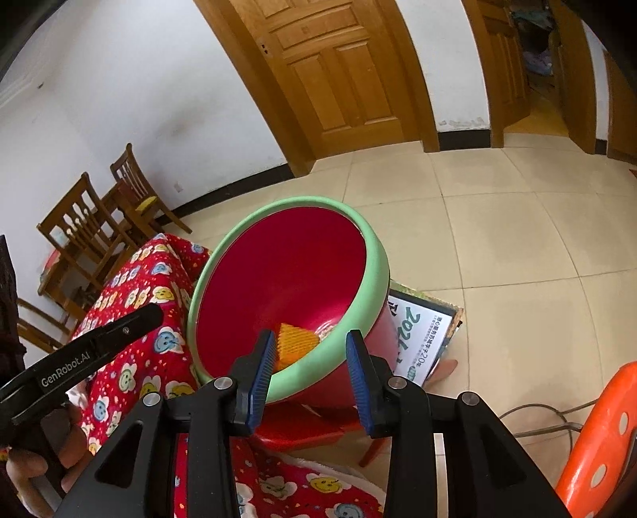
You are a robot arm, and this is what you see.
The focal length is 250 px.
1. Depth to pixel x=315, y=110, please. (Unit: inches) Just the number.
54.5
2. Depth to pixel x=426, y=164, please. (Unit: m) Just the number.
1.163
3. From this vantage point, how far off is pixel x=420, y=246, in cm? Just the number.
85.2
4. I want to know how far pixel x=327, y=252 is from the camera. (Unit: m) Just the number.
0.351
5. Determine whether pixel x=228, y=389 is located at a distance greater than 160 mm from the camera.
No.
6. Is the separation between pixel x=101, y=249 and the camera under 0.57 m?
No.
